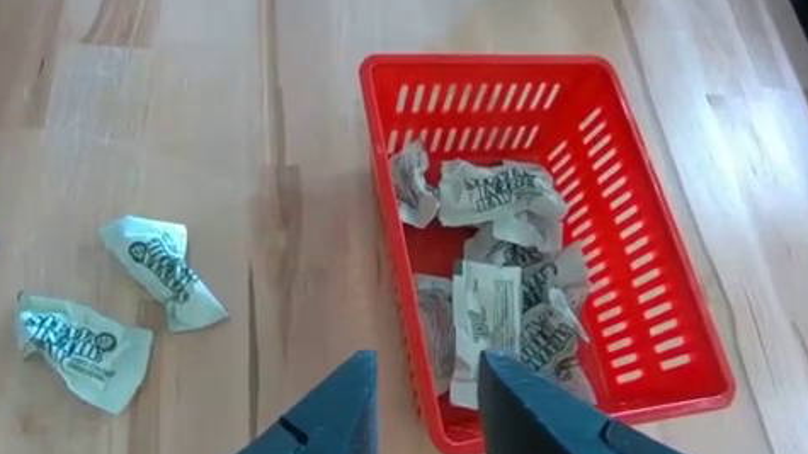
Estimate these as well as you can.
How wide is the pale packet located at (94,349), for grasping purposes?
about 2.9cm
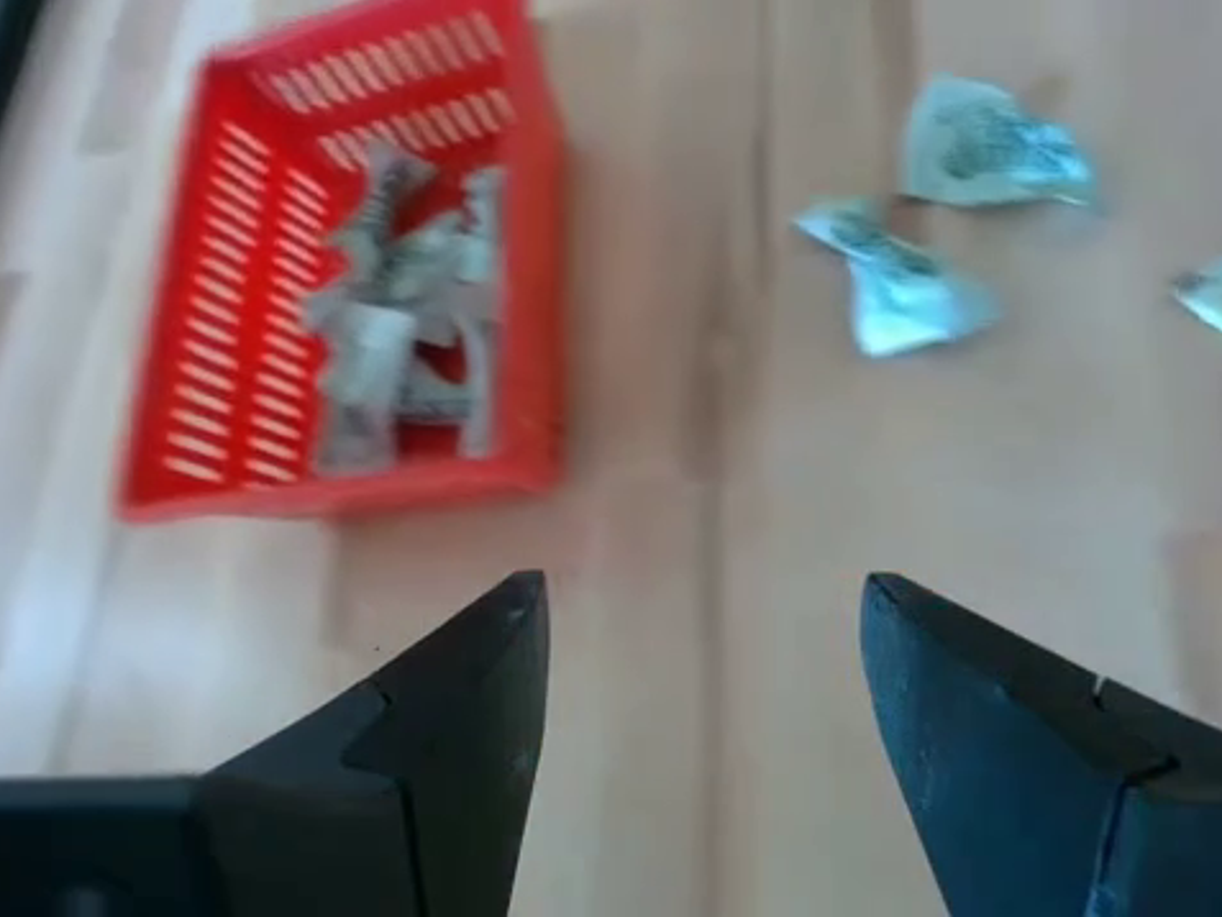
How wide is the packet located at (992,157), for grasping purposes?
about 4.2cm
